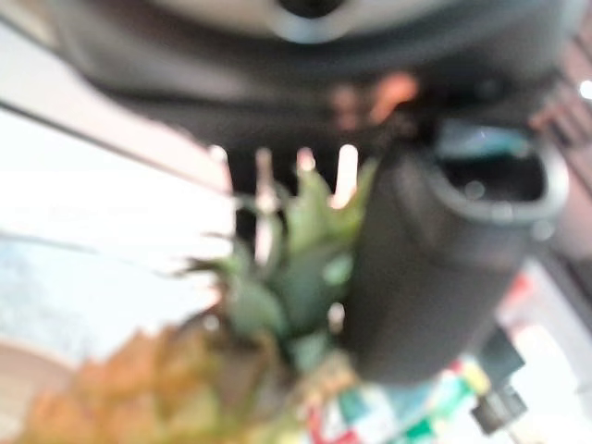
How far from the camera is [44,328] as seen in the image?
0.154 meters

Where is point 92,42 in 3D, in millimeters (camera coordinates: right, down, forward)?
(-35, -31, 45)

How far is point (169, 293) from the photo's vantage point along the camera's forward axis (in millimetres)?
275

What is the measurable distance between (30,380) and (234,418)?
11.4 centimetres

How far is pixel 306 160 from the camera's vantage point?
0.099 meters

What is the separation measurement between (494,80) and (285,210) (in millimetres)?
65

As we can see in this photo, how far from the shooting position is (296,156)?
93mm

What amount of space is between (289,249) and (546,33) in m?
0.075

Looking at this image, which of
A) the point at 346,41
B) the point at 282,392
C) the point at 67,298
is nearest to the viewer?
the point at 346,41

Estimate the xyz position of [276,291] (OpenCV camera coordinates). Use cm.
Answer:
(-1.1, 1.9, 9.1)

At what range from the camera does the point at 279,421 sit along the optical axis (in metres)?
0.087

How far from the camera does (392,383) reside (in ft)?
0.265

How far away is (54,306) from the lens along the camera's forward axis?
166 millimetres

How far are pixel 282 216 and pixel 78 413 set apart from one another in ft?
0.287

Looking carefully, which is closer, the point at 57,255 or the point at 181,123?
the point at 181,123

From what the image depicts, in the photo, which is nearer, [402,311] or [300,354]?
[402,311]

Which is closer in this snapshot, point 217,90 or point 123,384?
point 217,90

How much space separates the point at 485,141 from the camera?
0.175 feet

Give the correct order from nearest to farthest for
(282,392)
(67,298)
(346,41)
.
(346,41) → (282,392) → (67,298)

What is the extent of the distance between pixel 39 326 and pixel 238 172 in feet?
0.499

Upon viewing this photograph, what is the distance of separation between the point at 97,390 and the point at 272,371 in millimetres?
56

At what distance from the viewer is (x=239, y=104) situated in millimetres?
53

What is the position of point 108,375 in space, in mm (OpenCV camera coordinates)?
(-65, 46, 90)
